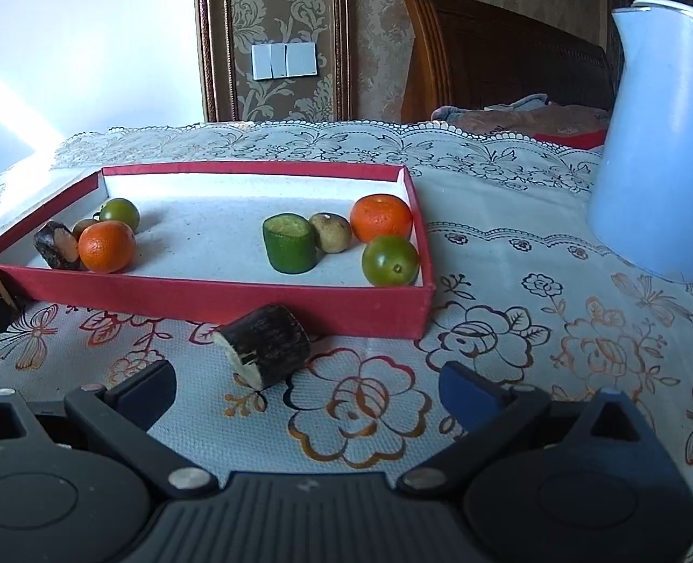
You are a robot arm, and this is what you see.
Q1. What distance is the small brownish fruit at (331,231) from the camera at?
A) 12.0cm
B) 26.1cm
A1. B

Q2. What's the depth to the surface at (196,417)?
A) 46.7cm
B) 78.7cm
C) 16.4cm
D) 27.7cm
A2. C

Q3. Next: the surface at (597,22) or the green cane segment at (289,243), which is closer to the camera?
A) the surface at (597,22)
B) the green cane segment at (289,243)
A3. B

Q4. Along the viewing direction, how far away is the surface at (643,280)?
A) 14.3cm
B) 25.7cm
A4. B

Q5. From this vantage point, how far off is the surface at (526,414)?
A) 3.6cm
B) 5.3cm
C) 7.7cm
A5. C

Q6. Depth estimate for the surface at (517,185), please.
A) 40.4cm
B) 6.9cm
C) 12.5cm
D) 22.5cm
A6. A

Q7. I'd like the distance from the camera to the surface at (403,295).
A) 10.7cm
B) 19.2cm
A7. B

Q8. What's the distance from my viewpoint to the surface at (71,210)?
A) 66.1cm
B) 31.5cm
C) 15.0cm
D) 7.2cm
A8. B

